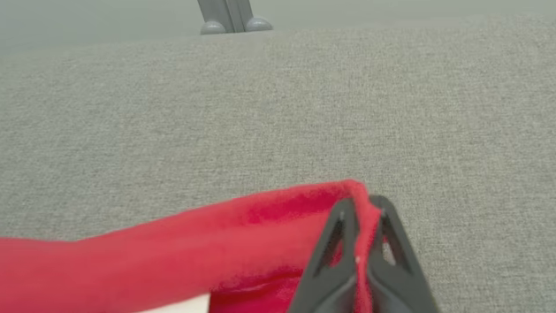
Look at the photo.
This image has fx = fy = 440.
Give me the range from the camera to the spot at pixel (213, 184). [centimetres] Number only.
23.5
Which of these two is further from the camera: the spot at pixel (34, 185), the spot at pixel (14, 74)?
spot at pixel (14, 74)
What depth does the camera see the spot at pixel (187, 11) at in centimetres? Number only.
68.0
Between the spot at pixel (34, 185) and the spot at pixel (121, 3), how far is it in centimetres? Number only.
50.0
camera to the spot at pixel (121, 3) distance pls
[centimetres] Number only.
68.8
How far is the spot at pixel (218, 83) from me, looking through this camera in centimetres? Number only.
31.0
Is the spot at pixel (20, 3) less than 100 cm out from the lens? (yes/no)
yes
